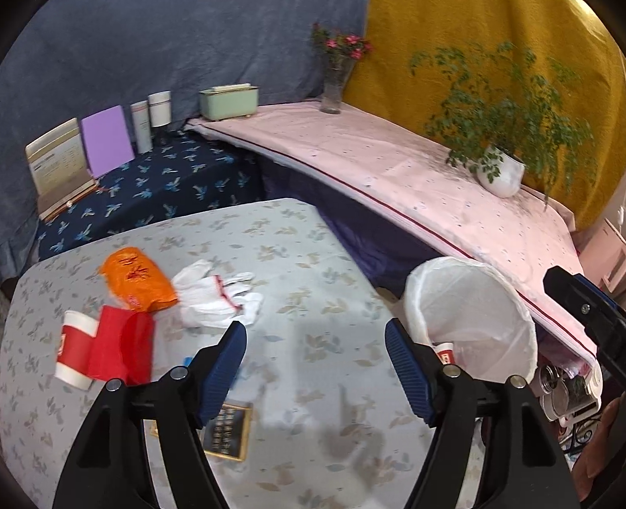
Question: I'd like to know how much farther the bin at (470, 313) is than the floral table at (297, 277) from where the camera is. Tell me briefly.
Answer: Approximately 81 mm.

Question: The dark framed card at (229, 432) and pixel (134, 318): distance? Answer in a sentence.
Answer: I get 158 mm.

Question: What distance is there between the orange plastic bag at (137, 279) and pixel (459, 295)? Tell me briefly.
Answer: roughly 524 mm

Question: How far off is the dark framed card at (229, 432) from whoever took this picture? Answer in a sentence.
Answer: The dark framed card at (229, 432) sits about 170 mm away.

